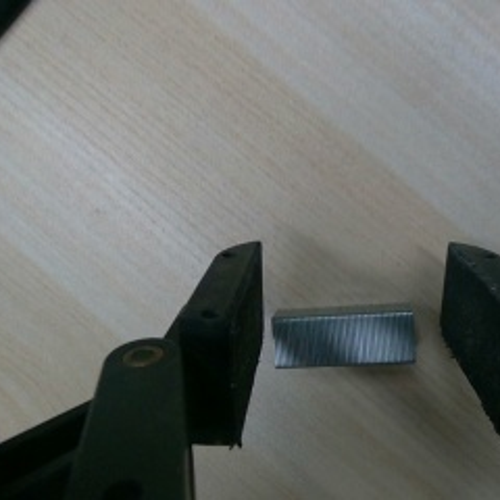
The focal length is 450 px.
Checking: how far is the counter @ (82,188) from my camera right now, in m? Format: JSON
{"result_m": 0.122}

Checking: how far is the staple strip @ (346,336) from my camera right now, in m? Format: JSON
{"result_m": 0.107}

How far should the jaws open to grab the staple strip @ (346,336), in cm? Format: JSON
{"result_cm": 1.4}

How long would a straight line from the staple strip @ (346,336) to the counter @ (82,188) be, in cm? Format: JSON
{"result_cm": 8.1}

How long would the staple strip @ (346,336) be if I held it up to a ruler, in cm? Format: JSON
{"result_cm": 3.3}

